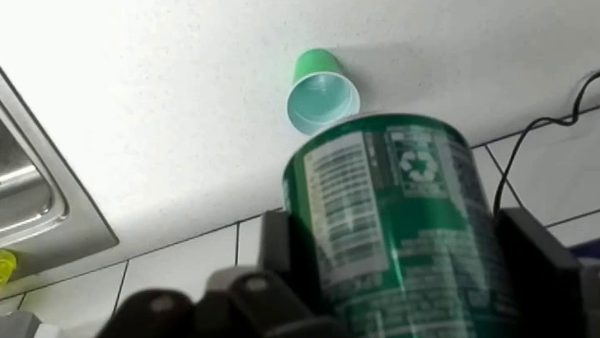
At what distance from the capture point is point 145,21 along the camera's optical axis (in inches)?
31.02

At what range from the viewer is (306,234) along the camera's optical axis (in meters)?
0.151

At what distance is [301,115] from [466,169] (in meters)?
0.619

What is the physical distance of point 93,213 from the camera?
0.951 metres

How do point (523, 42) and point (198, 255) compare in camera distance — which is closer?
point (523, 42)

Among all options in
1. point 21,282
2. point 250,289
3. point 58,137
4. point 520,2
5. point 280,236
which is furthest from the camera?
point 21,282

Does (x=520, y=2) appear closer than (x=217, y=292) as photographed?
No

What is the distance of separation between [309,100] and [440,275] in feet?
2.137

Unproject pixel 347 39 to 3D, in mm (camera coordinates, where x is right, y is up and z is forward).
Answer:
(63, 174, 817)

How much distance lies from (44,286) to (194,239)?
279 mm

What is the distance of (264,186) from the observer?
942mm

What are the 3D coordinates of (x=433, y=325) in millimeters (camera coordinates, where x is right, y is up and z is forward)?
(28, -32, 125)

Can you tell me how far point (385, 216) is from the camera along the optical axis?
5.50 inches

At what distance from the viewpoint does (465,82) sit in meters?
0.862

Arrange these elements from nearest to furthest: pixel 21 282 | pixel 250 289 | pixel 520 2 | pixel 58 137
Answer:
pixel 250 289 < pixel 520 2 < pixel 58 137 < pixel 21 282

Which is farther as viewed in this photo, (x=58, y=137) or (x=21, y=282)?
(x=21, y=282)

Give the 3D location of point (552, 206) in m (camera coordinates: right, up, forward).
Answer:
(0.326, -0.049, 0.785)

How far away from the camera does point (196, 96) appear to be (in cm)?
85.2

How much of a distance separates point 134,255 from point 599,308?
96.0 cm

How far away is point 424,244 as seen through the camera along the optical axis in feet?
0.443

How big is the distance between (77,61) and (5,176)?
338mm

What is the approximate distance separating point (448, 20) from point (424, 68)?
0.073 m

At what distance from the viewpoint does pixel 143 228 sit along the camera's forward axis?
0.975 metres
